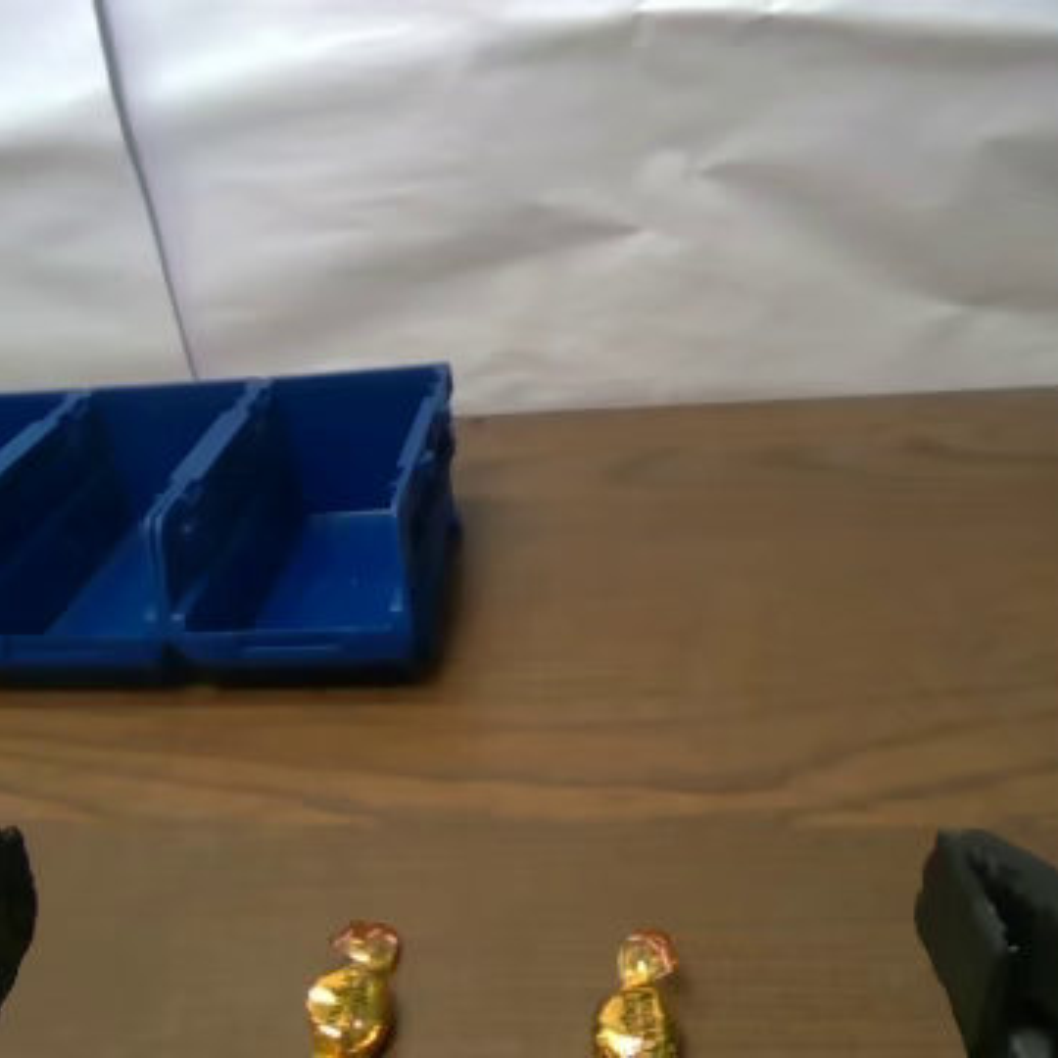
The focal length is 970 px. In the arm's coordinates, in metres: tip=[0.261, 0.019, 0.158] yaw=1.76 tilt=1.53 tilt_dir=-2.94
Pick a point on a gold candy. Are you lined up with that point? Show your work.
Gold candy: at (351, 997)
Spot straight below the gripper: below the picture
Error right in the picture ≈ -0.057 m
Error up in the picture ≈ 0.090 m
Picture right, in the arm's axes = (cos(yaw), sin(yaw)) = (cos(1.76), sin(1.76)) = (-0.188, 0.982)
Picture up, in the arm's axes = (-sin(yaw), cos(yaw)) = (-0.982, -0.188)
Move = error right × picture right + error up × picture up = -0.057 × (-0.188, 0.982) + 0.090 × (-0.982, -0.188) = (-0.078, -0.073) m
Target = tip + move = (0.261, 0.019) + (-0.078, -0.073) = (0.183, -0.054) m
Distance to move = √((-0.078)² + (-0.073)²) = 0.107 m
Lined up (within 0.02 m)? 0.107 ≥ 0.02, so no
